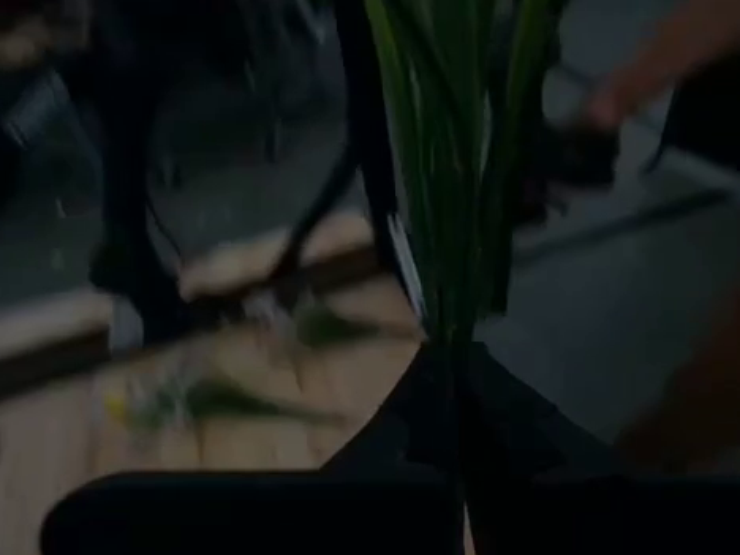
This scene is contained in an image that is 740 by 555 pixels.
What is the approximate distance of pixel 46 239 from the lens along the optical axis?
2737 millimetres

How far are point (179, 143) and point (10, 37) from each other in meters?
0.905

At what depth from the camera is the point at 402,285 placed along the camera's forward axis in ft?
2.727

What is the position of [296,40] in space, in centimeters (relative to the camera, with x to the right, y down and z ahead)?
(-41.1, -134.3, 294.7)

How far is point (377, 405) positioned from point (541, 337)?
1312mm

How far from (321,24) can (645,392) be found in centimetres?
251.7

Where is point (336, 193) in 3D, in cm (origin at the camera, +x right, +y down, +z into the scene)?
(-4.7, -11.8, 73.4)

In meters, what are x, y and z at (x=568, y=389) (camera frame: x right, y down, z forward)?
(0.666, 0.377, 1.661)

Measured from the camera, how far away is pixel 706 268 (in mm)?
1930

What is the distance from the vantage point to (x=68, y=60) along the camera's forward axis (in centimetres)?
61.0

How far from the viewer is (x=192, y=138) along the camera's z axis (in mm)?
3168

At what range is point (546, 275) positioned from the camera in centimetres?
204.4

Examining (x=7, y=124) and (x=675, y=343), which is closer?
(x=7, y=124)

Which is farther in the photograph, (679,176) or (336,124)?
(336,124)

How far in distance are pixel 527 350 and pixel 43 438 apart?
4.850ft

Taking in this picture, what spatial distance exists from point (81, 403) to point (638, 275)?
191.7 cm

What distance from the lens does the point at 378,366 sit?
0.723m

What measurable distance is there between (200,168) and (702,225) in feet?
8.520

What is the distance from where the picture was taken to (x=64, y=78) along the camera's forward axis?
0.603 metres

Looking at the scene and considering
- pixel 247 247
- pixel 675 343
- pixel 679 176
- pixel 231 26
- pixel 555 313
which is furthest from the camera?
pixel 231 26

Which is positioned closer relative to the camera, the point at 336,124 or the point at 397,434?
the point at 397,434

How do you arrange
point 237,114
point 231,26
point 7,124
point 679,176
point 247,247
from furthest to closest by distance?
1. point 237,114
2. point 231,26
3. point 679,176
4. point 247,247
5. point 7,124

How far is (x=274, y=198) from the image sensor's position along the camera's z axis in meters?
2.706
